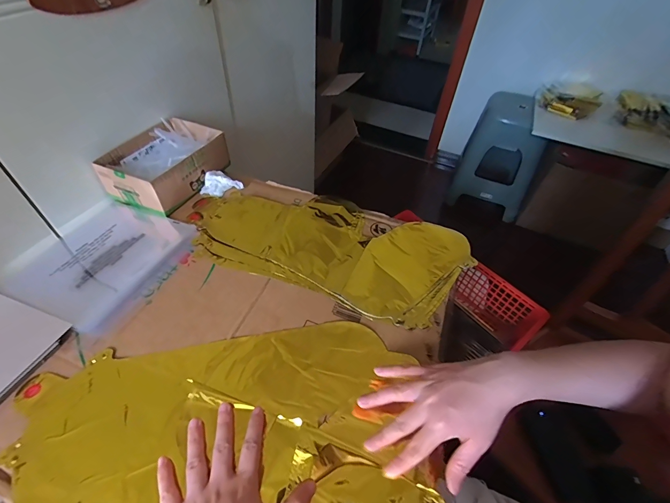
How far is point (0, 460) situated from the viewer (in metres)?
0.31

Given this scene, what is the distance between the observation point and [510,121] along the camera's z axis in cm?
158.5

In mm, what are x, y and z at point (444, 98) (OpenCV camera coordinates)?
(643, -894, 1937)

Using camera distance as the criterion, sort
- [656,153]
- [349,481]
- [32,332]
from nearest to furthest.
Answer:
[349,481] → [32,332] → [656,153]

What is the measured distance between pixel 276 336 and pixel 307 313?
51mm

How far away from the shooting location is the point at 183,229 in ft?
1.78

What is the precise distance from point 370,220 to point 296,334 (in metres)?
0.25

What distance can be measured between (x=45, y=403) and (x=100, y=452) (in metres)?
0.09

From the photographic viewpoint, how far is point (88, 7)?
45.8cm

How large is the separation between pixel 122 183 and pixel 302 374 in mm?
418

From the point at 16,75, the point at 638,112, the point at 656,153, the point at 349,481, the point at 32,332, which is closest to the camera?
the point at 349,481

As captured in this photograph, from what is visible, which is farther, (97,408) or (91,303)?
(91,303)

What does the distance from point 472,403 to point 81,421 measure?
15.51 inches

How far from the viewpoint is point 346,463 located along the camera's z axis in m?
0.33

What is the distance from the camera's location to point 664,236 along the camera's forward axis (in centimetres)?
206.0

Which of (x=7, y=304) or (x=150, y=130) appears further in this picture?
(x=150, y=130)

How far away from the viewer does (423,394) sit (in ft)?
1.11

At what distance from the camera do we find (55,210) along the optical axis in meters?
0.57

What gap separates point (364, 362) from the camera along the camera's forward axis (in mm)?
402

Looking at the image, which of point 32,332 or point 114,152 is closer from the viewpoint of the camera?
point 32,332

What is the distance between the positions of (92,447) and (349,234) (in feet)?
1.33

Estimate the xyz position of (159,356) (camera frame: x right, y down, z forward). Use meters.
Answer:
(-0.206, 0.124, 0.389)

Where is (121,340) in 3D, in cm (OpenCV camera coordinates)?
(-25.8, 10.8, 40.1)
